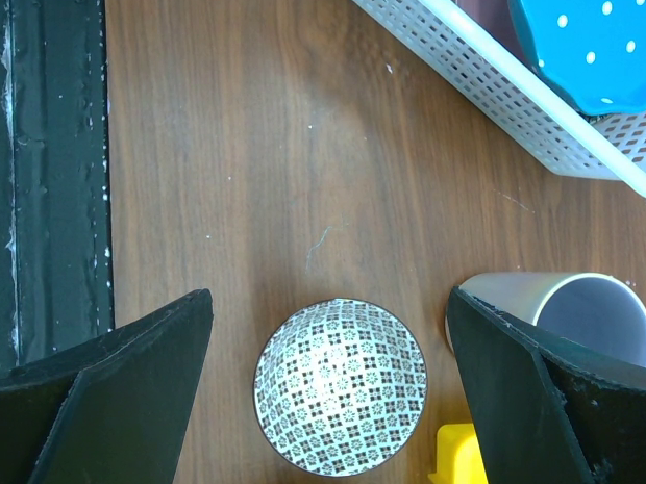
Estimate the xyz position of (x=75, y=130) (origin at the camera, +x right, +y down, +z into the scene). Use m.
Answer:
(-0.184, -0.083, 0.307)

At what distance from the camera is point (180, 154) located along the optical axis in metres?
0.320

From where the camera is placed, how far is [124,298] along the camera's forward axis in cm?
30.6

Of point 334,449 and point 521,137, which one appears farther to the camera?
point 521,137

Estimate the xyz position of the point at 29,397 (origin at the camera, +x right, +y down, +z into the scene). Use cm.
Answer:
(-4.4, 2.3, 6.2)

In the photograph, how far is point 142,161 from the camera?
315 millimetres

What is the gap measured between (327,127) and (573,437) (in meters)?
0.302

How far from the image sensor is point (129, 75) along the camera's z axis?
31.8cm

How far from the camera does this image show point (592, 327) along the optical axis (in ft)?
0.921

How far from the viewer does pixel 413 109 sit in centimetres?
35.3

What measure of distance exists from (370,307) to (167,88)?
9.02 inches

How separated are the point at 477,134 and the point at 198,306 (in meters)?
0.310

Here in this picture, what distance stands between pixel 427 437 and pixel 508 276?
15.1 cm

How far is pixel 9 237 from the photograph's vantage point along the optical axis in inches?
11.49

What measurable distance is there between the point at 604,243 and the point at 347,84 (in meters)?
0.279

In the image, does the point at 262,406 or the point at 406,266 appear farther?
the point at 406,266

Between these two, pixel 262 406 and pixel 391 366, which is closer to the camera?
pixel 262 406

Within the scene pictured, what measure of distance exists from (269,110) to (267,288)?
0.470ft

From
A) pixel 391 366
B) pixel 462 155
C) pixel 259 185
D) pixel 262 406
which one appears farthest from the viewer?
pixel 462 155

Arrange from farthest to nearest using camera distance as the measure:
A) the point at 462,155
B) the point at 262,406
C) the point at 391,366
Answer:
the point at 462,155 → the point at 391,366 → the point at 262,406

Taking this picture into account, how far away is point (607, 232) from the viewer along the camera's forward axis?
37.6 cm

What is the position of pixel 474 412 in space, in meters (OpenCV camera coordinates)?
(0.046, 0.051, 0.120)

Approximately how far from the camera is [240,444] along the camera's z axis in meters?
0.310
